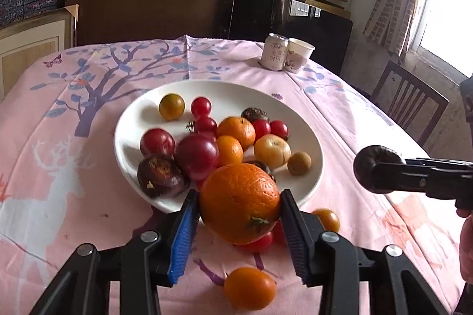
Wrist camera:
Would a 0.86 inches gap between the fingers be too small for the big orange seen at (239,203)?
yes
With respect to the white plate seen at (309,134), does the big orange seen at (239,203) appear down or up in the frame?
down
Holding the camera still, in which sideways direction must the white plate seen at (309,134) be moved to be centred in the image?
left
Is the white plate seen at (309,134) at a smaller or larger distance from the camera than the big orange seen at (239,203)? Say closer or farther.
farther
